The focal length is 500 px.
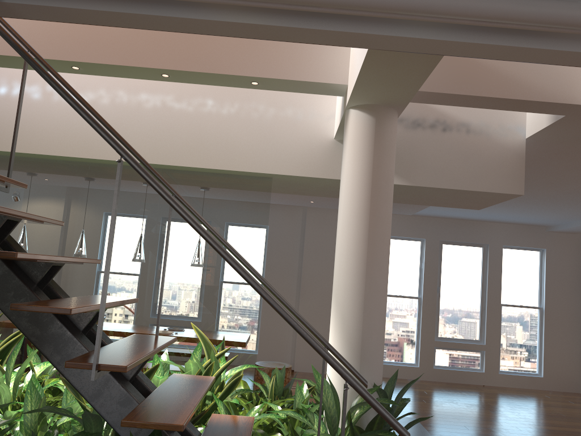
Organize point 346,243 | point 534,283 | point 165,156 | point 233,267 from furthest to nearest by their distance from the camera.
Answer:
point 534,283 > point 165,156 > point 346,243 > point 233,267

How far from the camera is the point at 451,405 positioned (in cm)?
664

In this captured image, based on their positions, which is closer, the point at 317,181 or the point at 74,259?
the point at 74,259

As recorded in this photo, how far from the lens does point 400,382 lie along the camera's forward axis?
7.91 metres

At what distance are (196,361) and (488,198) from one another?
2.60 meters

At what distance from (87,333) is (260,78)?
1820 mm

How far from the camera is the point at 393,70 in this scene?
2524mm

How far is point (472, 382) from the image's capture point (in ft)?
27.2

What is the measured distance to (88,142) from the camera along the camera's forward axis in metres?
3.80

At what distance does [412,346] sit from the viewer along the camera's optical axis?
8409mm

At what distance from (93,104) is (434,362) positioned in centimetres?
681

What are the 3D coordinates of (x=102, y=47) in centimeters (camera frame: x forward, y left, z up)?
(309, 116, 105)

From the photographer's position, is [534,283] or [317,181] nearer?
[317,181]

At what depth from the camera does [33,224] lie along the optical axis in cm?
387

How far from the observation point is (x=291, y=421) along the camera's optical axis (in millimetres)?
2941

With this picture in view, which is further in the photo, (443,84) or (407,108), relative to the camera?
(407,108)

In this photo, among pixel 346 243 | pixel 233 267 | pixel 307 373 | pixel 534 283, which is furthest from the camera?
pixel 534 283

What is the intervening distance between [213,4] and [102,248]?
2745mm

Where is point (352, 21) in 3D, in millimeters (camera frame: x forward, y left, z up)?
(1554, -190, 607)

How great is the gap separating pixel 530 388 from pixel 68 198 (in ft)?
25.4

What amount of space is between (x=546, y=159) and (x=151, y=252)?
3.44 meters

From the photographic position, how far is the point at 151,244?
3865mm

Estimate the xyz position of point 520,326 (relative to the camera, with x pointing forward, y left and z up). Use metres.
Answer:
(8.48, -3.87, -1.82)
